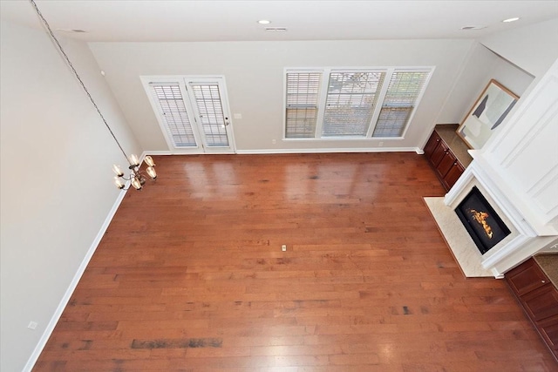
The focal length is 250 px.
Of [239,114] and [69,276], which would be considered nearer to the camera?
[69,276]

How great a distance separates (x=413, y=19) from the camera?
2.71 m

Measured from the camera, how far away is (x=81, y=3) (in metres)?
2.12

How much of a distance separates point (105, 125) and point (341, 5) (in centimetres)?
456

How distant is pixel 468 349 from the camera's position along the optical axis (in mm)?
3287

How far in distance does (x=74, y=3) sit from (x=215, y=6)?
1188 millimetres

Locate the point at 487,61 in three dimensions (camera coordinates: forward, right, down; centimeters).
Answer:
(459, 380, -227)

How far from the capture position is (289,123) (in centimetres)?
563

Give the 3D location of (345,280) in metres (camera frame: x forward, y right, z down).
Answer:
(3.96, 1.05, 1.48)

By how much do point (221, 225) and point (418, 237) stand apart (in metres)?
3.57

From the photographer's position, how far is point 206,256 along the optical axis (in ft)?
14.0

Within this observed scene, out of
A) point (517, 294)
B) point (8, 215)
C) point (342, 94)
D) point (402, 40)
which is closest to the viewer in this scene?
point (8, 215)

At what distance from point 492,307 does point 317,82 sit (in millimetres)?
4654

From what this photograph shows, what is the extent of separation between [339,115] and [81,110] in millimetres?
4800

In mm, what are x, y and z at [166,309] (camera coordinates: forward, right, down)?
(3688, -1640, 1812)

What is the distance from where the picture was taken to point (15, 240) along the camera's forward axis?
10.0 ft

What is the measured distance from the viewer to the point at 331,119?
5598 millimetres

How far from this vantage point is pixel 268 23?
282 cm

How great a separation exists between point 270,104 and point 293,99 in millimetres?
484

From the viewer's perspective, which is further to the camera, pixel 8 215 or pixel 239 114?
pixel 239 114

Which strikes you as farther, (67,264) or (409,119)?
(409,119)

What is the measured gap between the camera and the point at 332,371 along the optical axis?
3.16 m

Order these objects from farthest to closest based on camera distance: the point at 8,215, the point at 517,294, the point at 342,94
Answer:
1. the point at 342,94
2. the point at 517,294
3. the point at 8,215
